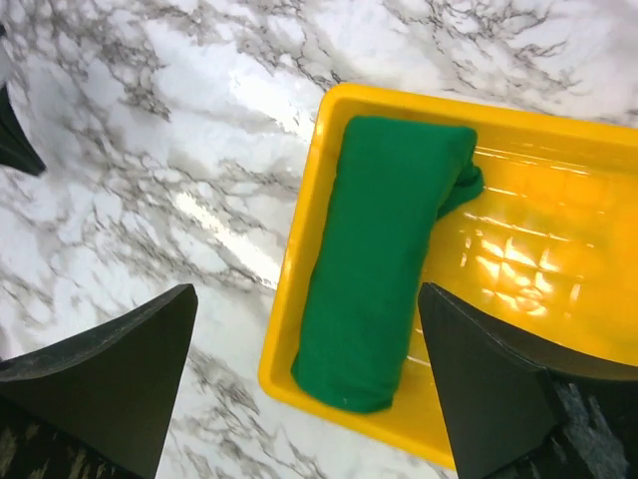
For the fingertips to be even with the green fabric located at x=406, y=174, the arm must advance 126 millimeters.
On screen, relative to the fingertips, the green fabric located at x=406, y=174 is higher.
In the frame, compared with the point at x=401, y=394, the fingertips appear higher.
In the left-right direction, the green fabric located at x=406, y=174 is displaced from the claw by 65 millimeters to the right.
